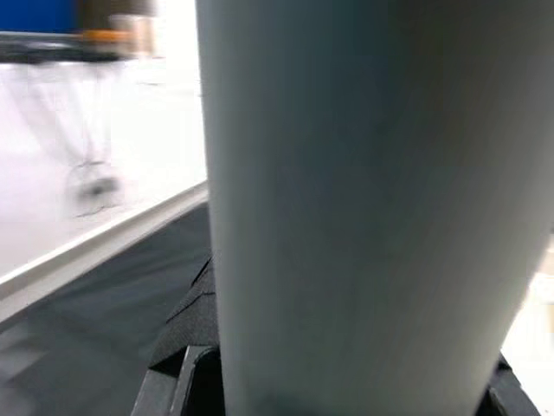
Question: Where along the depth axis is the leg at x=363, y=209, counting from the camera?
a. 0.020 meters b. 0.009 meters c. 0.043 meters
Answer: c

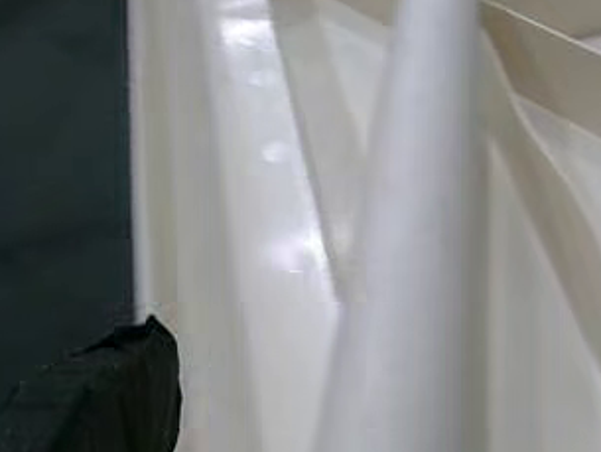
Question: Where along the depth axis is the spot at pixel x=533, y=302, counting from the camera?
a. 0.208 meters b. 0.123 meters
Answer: a

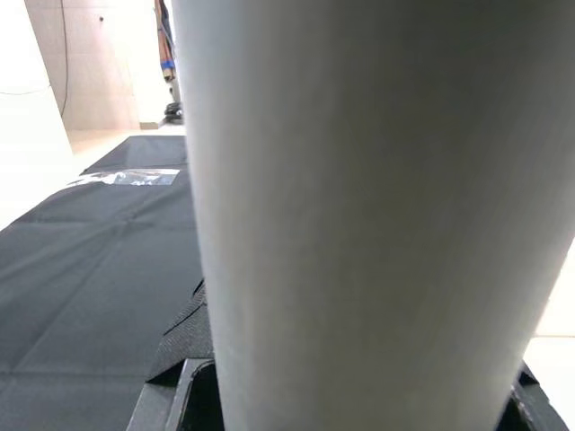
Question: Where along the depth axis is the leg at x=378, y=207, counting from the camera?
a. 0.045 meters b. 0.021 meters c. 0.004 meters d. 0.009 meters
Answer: a

